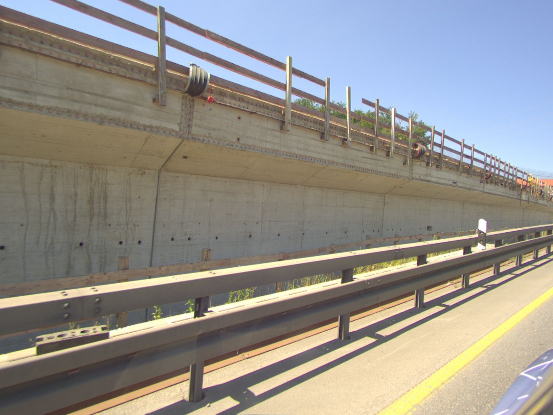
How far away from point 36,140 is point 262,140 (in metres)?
4.51

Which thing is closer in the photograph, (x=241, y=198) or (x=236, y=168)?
(x=236, y=168)

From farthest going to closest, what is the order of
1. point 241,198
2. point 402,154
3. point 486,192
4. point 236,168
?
point 486,192 > point 402,154 > point 241,198 > point 236,168

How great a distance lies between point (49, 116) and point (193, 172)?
3294 millimetres

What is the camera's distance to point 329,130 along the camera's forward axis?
9739mm

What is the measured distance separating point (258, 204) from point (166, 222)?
2.78 metres

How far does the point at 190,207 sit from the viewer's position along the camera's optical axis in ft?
26.1

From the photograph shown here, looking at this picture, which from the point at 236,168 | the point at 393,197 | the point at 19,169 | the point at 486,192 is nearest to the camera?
the point at 19,169

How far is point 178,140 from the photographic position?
6665 mm

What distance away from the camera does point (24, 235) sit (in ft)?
18.7

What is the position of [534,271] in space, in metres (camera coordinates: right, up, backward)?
(6.06, -1.45, -8.48)

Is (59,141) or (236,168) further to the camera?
(236,168)

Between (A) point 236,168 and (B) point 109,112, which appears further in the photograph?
(A) point 236,168

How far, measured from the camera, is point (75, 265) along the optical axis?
625 centimetres

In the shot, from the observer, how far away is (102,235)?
6.59 meters

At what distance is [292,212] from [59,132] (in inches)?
261

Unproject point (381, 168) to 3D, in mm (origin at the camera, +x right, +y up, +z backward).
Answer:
(3601, 1300, -12049)

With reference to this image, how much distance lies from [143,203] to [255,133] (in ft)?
9.59

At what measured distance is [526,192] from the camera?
29.6 meters

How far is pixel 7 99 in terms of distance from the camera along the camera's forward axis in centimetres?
465

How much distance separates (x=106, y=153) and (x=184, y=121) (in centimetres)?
159

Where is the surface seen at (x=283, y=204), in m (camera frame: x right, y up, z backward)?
(0.21, 0.09, -10.19)

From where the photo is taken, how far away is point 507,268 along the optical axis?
8.76 metres
